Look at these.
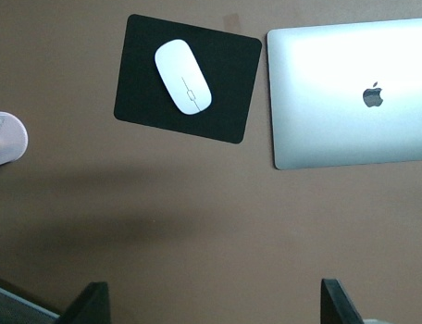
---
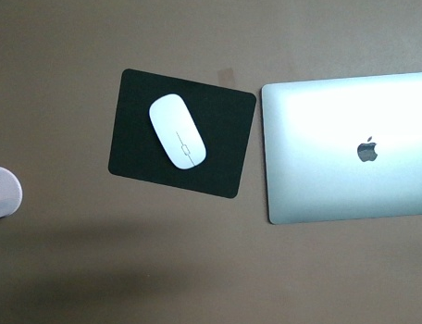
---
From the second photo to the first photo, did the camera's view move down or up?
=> Down
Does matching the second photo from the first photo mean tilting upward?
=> Yes
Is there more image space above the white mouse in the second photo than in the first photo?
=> Yes
